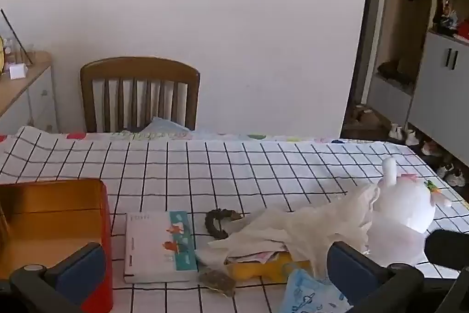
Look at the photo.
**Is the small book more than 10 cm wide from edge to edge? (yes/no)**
No.

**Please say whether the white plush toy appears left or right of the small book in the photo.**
right

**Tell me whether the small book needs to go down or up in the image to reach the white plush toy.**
up

